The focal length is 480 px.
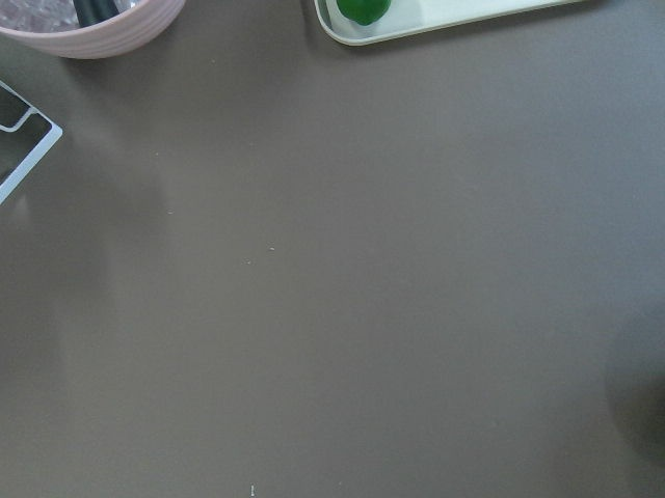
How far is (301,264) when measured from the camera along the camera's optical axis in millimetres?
409

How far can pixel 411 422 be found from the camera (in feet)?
1.303

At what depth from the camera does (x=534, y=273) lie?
0.414 metres

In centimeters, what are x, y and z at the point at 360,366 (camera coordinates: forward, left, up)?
(40.1, -2.2, -9.5)

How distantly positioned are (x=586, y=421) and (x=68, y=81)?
0.530m

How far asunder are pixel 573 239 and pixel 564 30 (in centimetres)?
19.2

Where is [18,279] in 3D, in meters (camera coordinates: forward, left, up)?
(0.401, 0.262, -0.023)

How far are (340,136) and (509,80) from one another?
16.1 centimetres

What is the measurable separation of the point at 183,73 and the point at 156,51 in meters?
0.032

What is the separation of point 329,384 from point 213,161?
0.214 meters

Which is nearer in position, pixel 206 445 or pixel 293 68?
pixel 206 445

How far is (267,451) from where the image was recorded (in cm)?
39.1

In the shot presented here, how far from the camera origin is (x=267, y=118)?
422 mm

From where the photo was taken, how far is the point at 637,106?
0.432 meters

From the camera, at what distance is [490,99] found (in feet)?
1.410

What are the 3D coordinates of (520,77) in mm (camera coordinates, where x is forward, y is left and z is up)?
(433, -168, 157)

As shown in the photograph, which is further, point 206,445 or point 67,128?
point 67,128

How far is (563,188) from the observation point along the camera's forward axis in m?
0.422

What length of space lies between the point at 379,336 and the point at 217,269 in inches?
5.80

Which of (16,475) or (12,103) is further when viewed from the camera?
(12,103)

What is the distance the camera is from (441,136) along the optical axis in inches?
16.72
